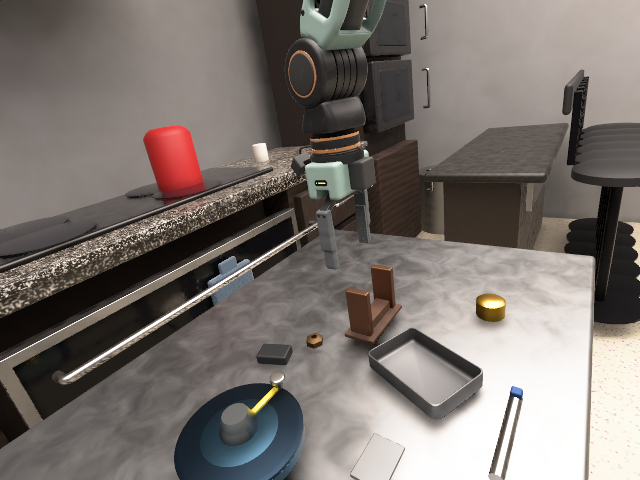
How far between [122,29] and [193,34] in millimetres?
436

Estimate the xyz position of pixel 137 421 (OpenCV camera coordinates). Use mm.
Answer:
(-273, 272, 545)

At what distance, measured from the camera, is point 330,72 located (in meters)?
0.398

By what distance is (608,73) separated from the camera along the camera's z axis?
8.126 feet

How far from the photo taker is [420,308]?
2.311ft

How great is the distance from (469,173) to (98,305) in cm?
161.2

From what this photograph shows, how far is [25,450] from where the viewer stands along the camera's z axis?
1.726 ft

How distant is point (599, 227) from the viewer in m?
2.159

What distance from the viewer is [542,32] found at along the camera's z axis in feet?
8.495

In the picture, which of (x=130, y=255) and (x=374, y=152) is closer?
(x=130, y=255)

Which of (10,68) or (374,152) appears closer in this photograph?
(10,68)

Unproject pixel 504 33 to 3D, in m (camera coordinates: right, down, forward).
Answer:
(1.375, -1.539, 2.715)

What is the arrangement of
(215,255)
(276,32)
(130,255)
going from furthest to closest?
(276,32), (215,255), (130,255)

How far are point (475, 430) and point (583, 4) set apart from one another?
3.083 meters

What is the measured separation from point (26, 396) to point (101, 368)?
6.94 inches

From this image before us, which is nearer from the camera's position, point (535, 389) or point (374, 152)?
point (535, 389)

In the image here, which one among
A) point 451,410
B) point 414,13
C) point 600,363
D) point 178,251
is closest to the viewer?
point 451,410

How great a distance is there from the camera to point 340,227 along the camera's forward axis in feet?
6.702

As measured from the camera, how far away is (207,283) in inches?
51.54

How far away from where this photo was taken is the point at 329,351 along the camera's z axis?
2.059 ft

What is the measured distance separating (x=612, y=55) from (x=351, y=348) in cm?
297.9

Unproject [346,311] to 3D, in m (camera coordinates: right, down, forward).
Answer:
(0.053, 0.144, 0.732)

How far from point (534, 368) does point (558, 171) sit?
290.0cm
